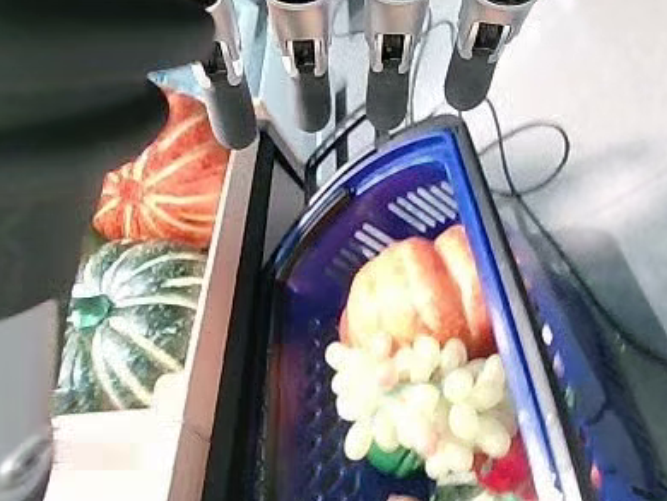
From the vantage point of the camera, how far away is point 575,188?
76.5 centimetres

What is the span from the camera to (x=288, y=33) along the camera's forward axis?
141 mm

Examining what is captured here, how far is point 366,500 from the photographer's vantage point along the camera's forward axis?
1.747 feet

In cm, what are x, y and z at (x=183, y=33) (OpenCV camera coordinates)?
(-1.7, -2.4, 6.1)

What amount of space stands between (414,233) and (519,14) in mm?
476

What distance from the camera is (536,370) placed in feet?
0.99

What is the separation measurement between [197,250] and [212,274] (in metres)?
0.07

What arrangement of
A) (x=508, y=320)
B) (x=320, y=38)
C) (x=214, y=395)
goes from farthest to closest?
1. (x=214, y=395)
2. (x=508, y=320)
3. (x=320, y=38)

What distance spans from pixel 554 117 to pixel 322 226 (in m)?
0.48

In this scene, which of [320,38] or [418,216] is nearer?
[320,38]

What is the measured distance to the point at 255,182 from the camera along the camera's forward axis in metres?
0.68

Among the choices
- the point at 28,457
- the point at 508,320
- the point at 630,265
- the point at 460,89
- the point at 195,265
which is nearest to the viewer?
the point at 28,457

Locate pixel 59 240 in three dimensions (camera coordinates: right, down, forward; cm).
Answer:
(-3.1, -0.1, 6.2)

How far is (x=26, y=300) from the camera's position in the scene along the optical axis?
6.4 cm

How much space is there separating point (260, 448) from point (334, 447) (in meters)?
0.09

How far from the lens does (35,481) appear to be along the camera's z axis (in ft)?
0.26

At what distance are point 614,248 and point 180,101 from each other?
560mm

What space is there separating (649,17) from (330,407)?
73.9cm

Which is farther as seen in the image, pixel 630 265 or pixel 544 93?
pixel 544 93

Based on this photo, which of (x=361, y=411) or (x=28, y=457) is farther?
(x=361, y=411)

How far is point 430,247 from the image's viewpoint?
0.52 m

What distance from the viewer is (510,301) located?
1.098 feet

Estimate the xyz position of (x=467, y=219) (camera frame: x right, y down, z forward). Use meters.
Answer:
(0.098, -0.022, 0.394)
